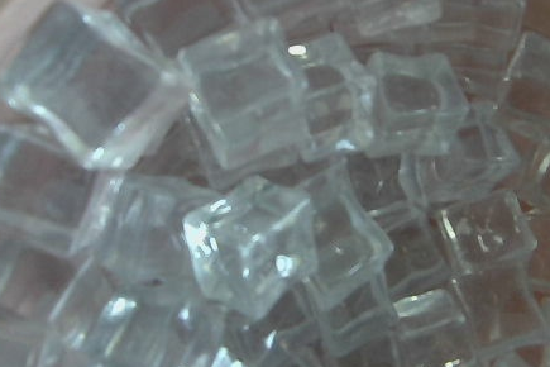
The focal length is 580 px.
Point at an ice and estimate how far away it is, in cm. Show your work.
Pixel: (84, 75)
Opposite edges: (29, 34), (159, 140)
Apparent size = √((159 − 29)² + (140 − 34)²) = 168 px
True size ≈ 3.3 cm
Depth = focal length × true size / apparent size = 580 × 3.3 / 168 = 11.4 cm
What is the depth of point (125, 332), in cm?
13.4
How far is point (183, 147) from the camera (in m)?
0.141
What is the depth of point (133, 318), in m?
0.135
